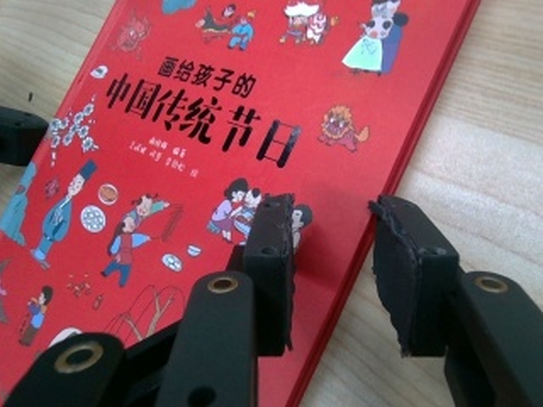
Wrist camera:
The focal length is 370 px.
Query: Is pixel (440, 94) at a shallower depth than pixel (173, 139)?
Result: Yes.
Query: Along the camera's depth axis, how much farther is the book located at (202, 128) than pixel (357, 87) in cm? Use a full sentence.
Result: The difference in camera distance, the book located at (202, 128) minus pixel (357, 87), is 3.2 cm.
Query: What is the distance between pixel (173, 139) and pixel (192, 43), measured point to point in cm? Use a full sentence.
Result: The vector from pixel (173, 139) to pixel (192, 43) has a length of 4.7 cm.
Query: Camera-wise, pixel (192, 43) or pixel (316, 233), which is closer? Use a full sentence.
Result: Of pixel (316, 233) and pixel (192, 43), the one nearer the lens is pixel (316, 233).
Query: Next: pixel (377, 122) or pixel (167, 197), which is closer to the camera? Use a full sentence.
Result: Of pixel (377, 122) and pixel (167, 197), the one in front from the camera's view is pixel (377, 122).
